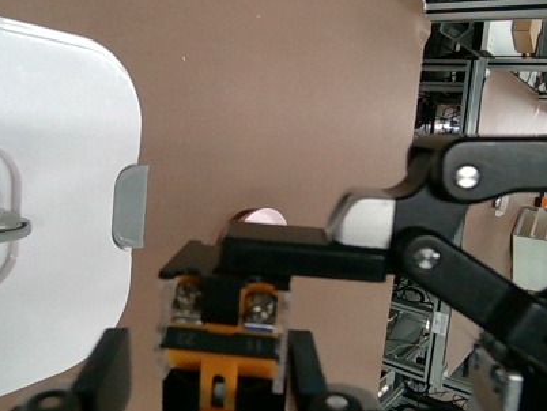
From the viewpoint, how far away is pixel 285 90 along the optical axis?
0.822 metres

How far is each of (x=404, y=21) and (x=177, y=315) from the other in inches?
46.19

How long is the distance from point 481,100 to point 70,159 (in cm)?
177.8

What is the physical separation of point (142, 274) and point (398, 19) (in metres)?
0.821

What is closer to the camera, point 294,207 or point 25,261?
point 25,261

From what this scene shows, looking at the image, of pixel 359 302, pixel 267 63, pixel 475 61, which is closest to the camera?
pixel 267 63

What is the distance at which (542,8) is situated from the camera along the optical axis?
1.169 meters

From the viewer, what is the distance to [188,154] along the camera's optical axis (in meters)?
0.663

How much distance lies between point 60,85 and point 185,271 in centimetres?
25.0

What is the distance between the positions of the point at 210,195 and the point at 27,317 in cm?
39.1

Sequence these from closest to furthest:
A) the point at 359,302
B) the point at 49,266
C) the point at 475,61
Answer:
1. the point at 49,266
2. the point at 359,302
3. the point at 475,61

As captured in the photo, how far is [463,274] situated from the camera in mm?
124

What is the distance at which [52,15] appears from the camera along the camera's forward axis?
1.550 ft

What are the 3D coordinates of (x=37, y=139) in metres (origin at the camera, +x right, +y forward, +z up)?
(-0.149, 0.322, 0.042)

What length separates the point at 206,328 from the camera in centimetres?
12.4

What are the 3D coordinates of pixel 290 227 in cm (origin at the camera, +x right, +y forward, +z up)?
(0.4, 14.0, -0.6)

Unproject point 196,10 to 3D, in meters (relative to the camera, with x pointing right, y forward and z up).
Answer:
(-0.095, 0.630, 0.240)

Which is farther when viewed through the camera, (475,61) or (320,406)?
(475,61)

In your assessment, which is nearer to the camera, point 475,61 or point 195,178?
point 195,178

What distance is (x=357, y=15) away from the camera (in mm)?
981

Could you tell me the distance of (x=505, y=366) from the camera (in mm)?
121

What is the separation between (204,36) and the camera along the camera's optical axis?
0.649m

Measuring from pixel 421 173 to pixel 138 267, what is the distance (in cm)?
53.8
